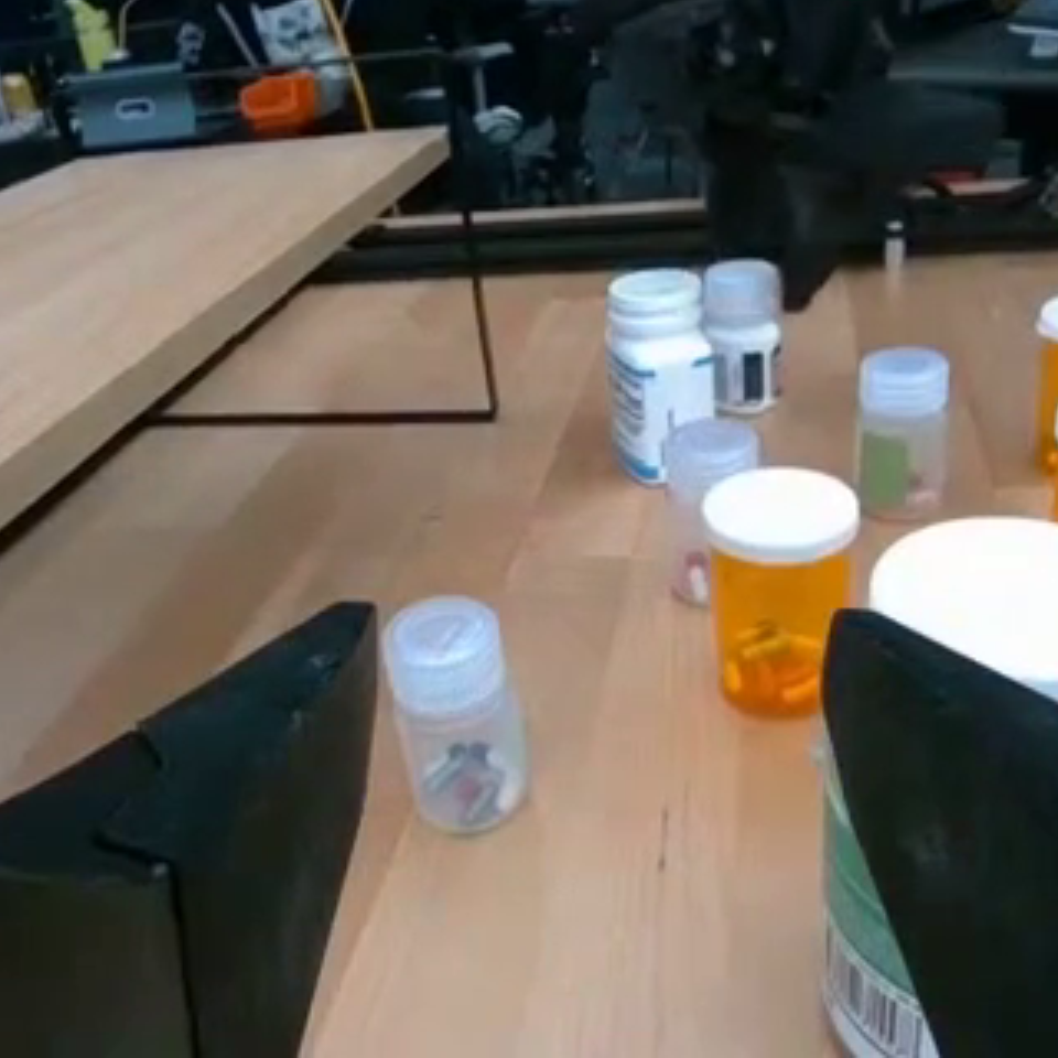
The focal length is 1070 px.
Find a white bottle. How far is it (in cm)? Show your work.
Position in the image: (656, 309)
Opposite edges: (661, 272), (661, 484)
Apparent size = 484 - 272 = 212 px
Actual size ~ 9.3 cm
Distance from the camera = focal length * actual size / apparent size = 1070 * 9.3 / 212 = 46.9 cm
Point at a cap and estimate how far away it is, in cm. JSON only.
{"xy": [1046, 600], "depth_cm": 18.4}
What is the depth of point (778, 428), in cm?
51.3
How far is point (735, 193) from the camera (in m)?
0.445
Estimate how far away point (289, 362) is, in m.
0.677
